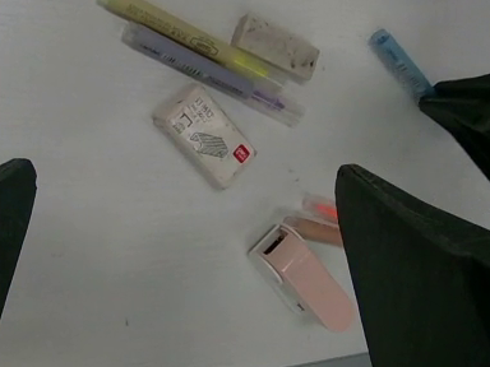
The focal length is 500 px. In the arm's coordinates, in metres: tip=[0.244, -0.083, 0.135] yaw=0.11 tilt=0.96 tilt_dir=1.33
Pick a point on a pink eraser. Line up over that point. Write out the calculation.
Pink eraser: pixel (301, 273)
Going straight down, the gripper lands at: (87, 146)
Gap right in the image ≈ 0.115 m
Gap up in the image ≈ -0.073 m
Image right, in the arm's axes = (cos(yaw), sin(yaw)) = (cos(0.11), sin(0.11)) = (0.994, 0.110)
Image up, in the arm's axes = (-sin(yaw), cos(yaw)) = (-0.110, 0.994)
Move = gap right × image right + gap up × image up = 0.115 × (0.994, 0.110) + (-0.073) × (-0.110, 0.994) = (0.122, -0.060) m
Target = tip + move = (0.244, -0.083) + (0.122, -0.060) = (0.366, -0.143) m
Distance to move = √(0.122² + (-0.060)²) = 0.136 m
Lined up before the move (within 0.02 m)? 0.136 ≥ 0.02, so no
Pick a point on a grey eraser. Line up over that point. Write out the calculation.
Grey eraser: pixel (276, 46)
Going straight down, the gripper lands at: (87, 146)
Gap right in the image ≈ 0.106 m
Gap up in the image ≈ 0.057 m
Image right, in the arm's axes = (cos(yaw), sin(yaw)) = (cos(0.11), sin(0.11)) = (0.994, 0.110)
Image up, in the arm's axes = (-sin(yaw), cos(yaw)) = (-0.110, 0.994)
Move = gap right × image right + gap up × image up = 0.106 × (0.994, 0.110) + 0.057 × (-0.110, 0.994) = (0.099, 0.068) m
Target = tip + move = (0.244, -0.083) + (0.099, 0.068) = (0.343, -0.015) m
Distance to move = √(0.099² + 0.068²) = 0.120 m
Lined up before the move (within 0.02 m)? 0.120 ≥ 0.02, so no
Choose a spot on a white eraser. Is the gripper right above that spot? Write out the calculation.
White eraser: pixel (204, 134)
Going straight down, the gripper lands at: (87, 146)
Gap right in the image ≈ 0.059 m
Gap up in the image ≈ 0.007 m
Image right, in the arm's axes = (cos(yaw), sin(yaw)) = (cos(0.11), sin(0.11)) = (0.994, 0.110)
Image up, in the arm's axes = (-sin(yaw), cos(yaw)) = (-0.110, 0.994)
Move = gap right × image right + gap up × image up = 0.059 × (0.994, 0.110) + 0.007 × (-0.110, 0.994) = (0.058, 0.013) m
Target = tip + move = (0.244, -0.083) + (0.058, 0.013) = (0.302, -0.070) m
Distance to move = √(0.058² + 0.013²) = 0.059 m
Lined up (within 0.02 m)? 0.059 ≥ 0.02, so no
